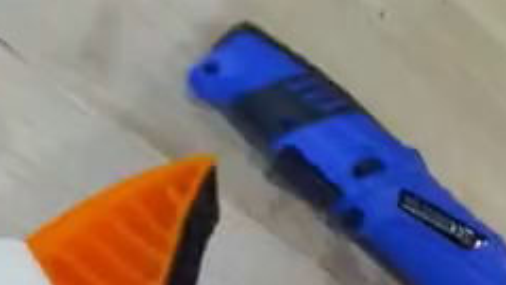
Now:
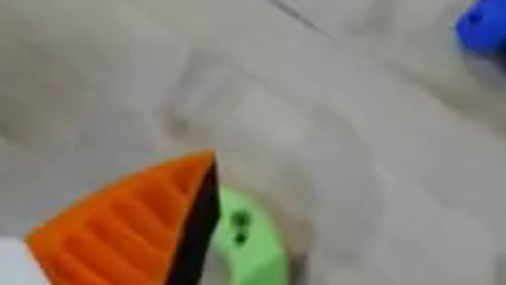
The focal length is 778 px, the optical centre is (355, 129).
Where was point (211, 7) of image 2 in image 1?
out of view
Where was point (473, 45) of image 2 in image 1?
[205, 96]
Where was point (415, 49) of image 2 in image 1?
[138, 91]
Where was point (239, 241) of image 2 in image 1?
out of view
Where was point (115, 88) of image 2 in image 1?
out of view
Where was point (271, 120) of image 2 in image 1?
out of view
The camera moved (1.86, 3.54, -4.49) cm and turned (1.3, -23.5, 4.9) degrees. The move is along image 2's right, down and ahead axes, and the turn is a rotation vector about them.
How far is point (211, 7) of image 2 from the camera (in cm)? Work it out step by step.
Same point in image 1: out of view, so can't triangulate
Depth by eye ~ 40.9 cm
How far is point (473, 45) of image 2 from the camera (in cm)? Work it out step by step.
Same point in image 1: (205, 96)
Lens distortion: small
Corrected for the turn = (205, 96) rotated by (-1.3, 23.5, -4.9) degrees = (527, 113)
Disparity in y = 113 - 45 = 68 px
Pixels from centre = 113 - 129 = -16 px
Depth = (focal length * move down - pixels from centre * move ahead) / disparity = (778 * 3.54 - (-16) * (-4.49)) / 68 = (2754.12 - 71.84) / 68 = 2682.28 / 68 = 39.4 cm
